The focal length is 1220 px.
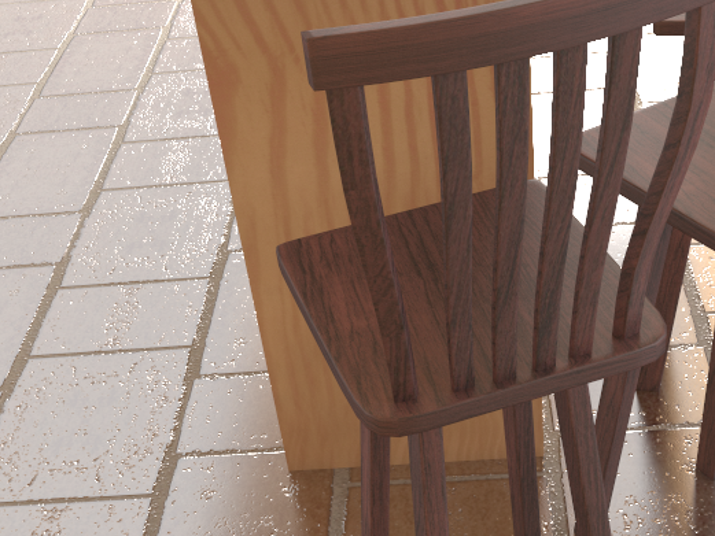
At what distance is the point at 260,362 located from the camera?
9.45 feet

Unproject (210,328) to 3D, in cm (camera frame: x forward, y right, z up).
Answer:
(302, -36, -15)

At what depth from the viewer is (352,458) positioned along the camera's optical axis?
2520mm

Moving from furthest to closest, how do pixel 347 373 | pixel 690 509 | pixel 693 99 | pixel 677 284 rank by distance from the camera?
pixel 677 284 → pixel 690 509 → pixel 347 373 → pixel 693 99

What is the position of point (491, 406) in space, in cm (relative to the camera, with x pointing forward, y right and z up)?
(136, 15, -16)

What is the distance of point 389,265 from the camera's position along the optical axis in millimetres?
1203

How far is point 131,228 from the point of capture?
3.48 m

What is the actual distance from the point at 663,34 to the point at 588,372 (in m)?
0.98

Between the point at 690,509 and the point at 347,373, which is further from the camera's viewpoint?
the point at 690,509

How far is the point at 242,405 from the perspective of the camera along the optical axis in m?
2.75

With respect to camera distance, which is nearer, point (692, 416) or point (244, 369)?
point (692, 416)

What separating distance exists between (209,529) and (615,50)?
5.24 ft

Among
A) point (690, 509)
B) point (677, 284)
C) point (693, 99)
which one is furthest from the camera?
point (677, 284)

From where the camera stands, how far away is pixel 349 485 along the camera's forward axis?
8.16ft

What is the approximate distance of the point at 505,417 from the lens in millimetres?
1865

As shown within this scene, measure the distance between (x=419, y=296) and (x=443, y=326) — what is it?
7 cm

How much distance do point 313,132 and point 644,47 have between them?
230 cm

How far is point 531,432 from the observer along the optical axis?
72.7 inches

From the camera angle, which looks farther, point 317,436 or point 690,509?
point 317,436

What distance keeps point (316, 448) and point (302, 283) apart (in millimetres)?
996

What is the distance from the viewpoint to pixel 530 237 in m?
1.61

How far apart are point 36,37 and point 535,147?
217 centimetres

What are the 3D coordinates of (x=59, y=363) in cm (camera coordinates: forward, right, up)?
(297, -72, -23)
